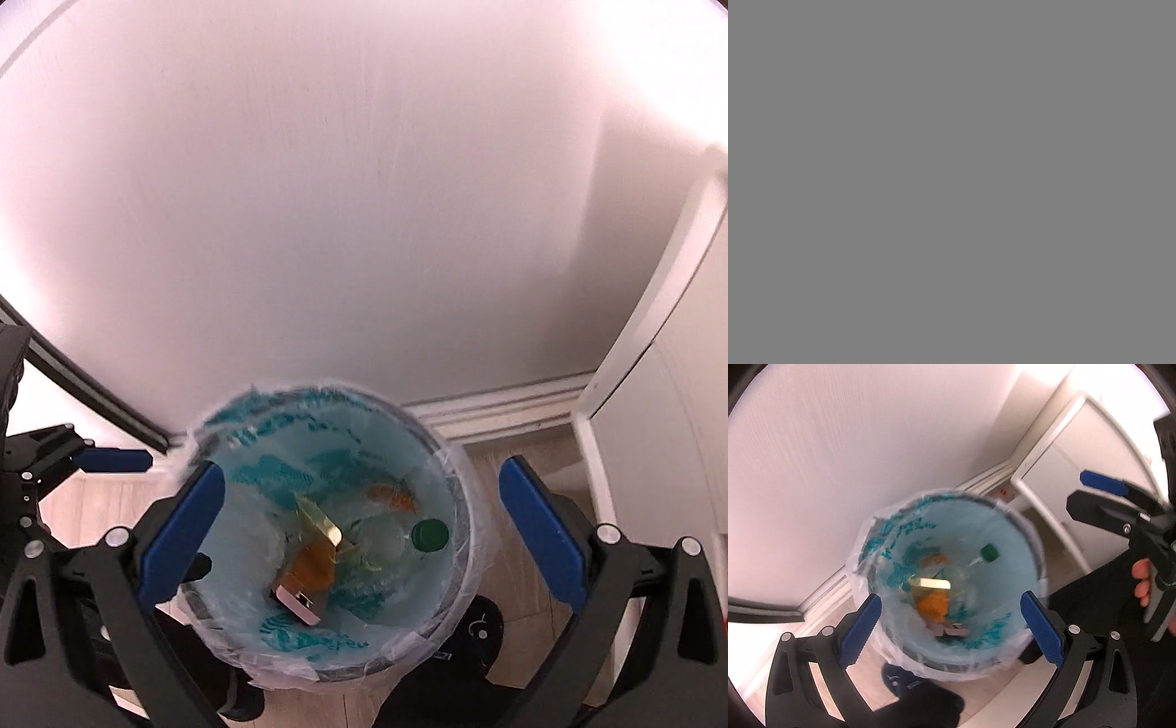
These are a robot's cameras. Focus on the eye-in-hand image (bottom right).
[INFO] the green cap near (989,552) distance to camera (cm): 31.6
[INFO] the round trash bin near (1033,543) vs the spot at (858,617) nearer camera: spot at (858,617)
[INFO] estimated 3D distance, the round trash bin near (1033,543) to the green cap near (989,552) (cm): 9.3
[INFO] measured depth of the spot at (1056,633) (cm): 6.0
